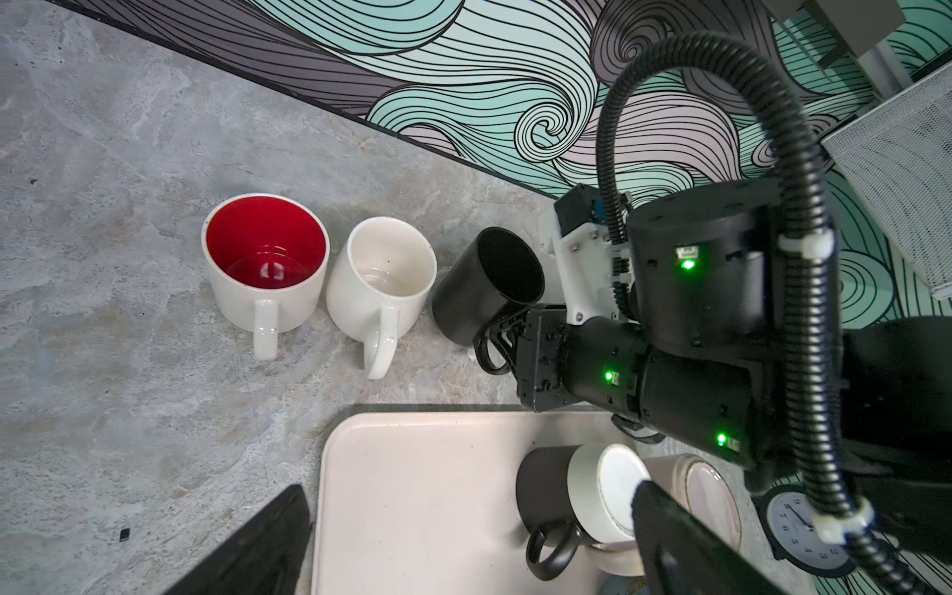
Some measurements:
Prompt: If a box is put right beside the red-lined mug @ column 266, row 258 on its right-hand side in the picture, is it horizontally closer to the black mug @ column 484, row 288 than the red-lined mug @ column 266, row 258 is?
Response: Yes.

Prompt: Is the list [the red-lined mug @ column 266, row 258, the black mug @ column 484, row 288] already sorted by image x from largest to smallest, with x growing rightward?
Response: No.

